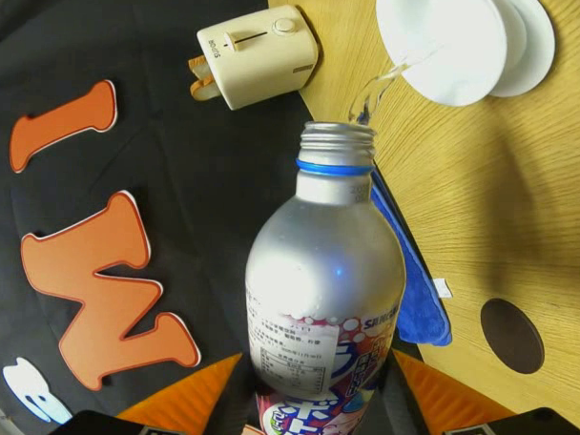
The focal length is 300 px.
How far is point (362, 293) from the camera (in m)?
0.09
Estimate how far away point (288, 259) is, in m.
0.09
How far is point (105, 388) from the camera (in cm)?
44.8
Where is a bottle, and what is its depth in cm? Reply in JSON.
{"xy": [326, 261], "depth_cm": 8.8}
